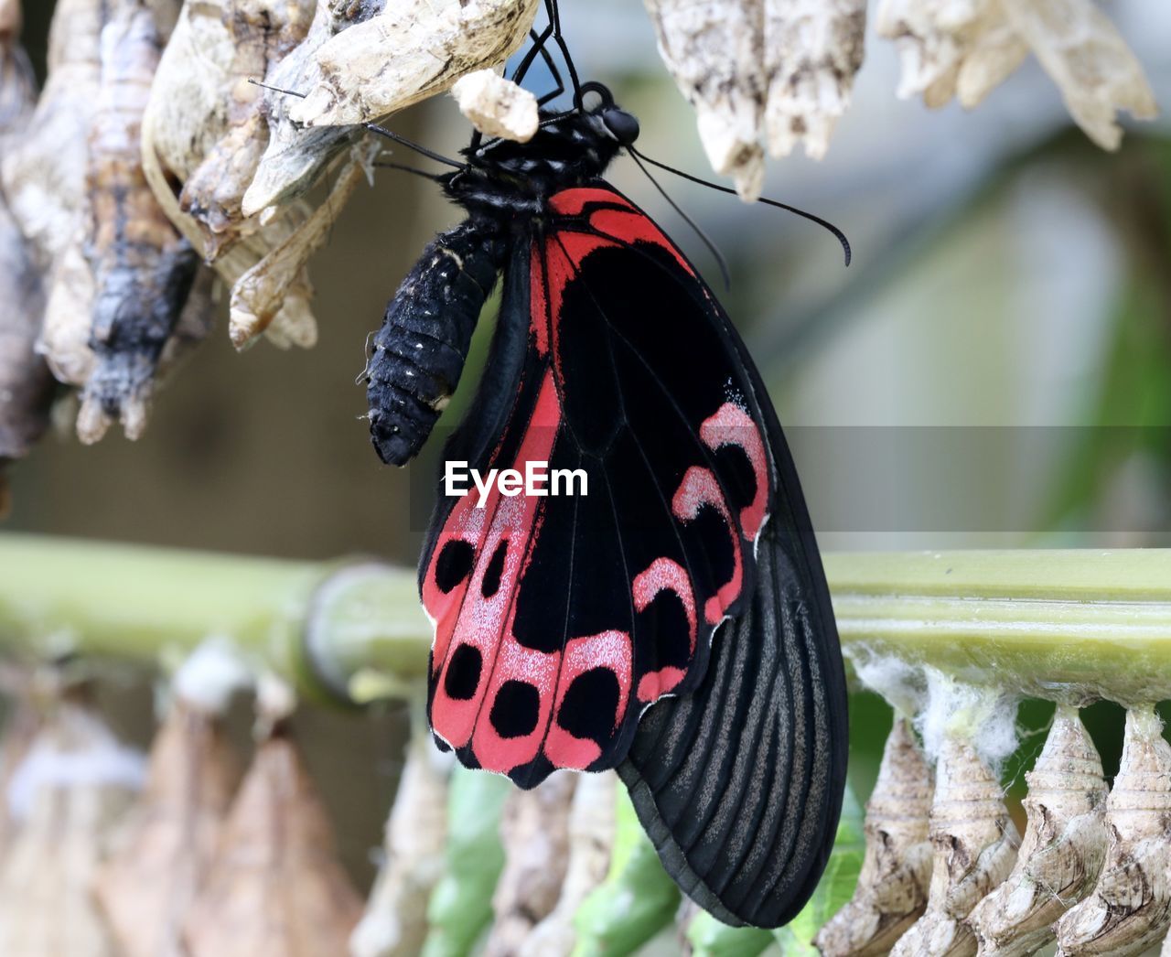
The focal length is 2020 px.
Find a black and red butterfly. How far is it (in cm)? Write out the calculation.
Location: (627, 559)
Opposite edges: (535, 46), (760, 924)
Size in the image = √((760 − 535)² + (924 − 46)²) = 906 px
True size ≈ 7.8 cm
Depth = focal length × true size / size in the image = 2020 × 7.8 / 906 = 17.4 cm
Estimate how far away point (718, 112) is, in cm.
13.5
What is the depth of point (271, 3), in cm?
16.1
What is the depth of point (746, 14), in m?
0.136
